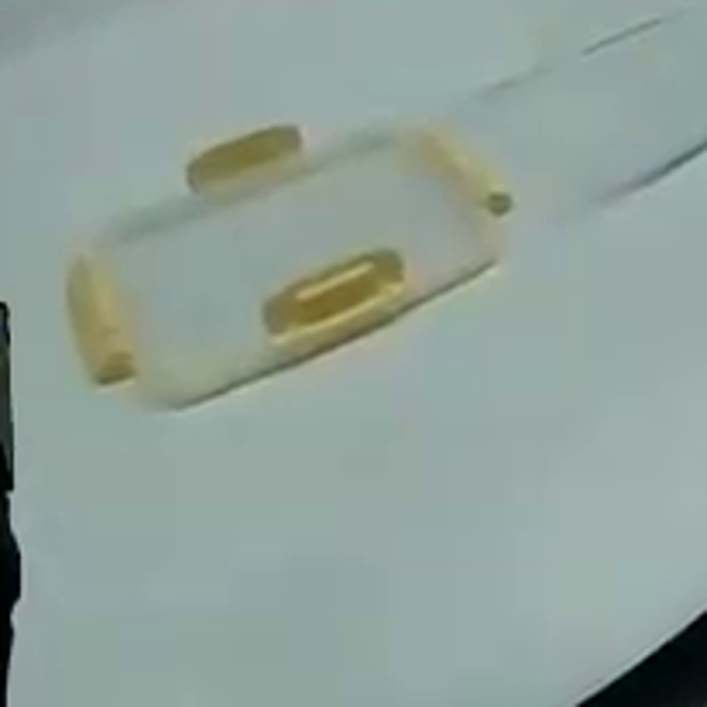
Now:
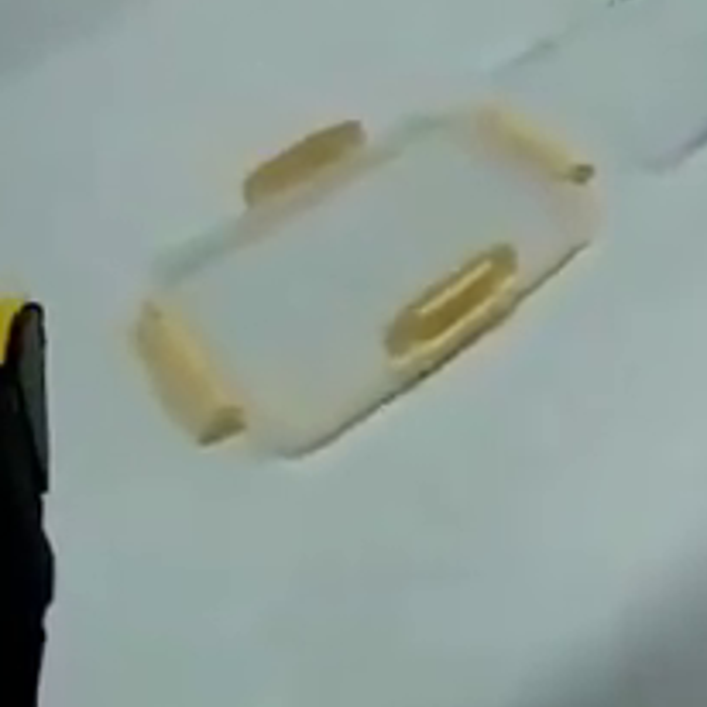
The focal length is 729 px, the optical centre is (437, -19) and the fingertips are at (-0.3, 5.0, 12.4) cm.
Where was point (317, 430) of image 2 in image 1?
[200, 388]
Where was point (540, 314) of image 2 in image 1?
[436, 317]
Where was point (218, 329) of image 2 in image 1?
[136, 291]
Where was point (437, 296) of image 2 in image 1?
[315, 285]
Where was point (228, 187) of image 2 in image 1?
[181, 173]
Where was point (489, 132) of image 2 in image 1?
[424, 155]
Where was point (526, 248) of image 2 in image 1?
[420, 259]
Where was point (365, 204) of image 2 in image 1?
[292, 205]
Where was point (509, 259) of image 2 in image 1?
[394, 265]
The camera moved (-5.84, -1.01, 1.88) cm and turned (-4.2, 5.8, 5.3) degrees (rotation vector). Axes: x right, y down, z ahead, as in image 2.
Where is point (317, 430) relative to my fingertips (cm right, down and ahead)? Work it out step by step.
In image 1: (200, 388)
Lens distortion: too large to triangulate
Depth ~ 21.9 cm
Right of the camera ~ -4.2 cm
Down from the camera ~ 15.9 cm
From the fingertips = (right, down, depth) - fingertips = (-4.2, 15.9, 21.9) - (-0.3, 5.0, 12.4) = (-3.9, 10.9, 9.5) cm
If I closed now, would that point be between the fingertips? no
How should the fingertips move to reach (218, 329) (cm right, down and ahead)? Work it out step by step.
In image 1: (136, 291)
Lens distortion: too large to triangulate
Depth ~ 25.7 cm
Right of the camera ~ -8.7 cm
Down from the camera ~ 13.9 cm
From the fingertips = (right, down, depth) - fingertips = (-8.7, 13.9, 25.7) - (-0.3, 5.0, 12.4) = (-8.4, 8.9, 13.3) cm
If I closed now, would that point be between the fingertips? no
